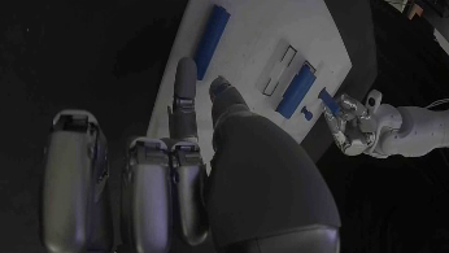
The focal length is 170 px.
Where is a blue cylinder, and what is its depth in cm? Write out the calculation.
Location: (300, 86)
Opposite edges: (281, 113), (311, 68)
Size in pixels = √((311 − 281)² + (113 − 68)²) = 54 px
Real size ≈ 6.1 cm
Distance = focal length × real size ÷ size in pixels = 170 × 6.1 ÷ 54 = 19.2 cm
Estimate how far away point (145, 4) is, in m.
0.11
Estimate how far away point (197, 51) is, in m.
0.13
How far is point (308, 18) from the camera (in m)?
0.17
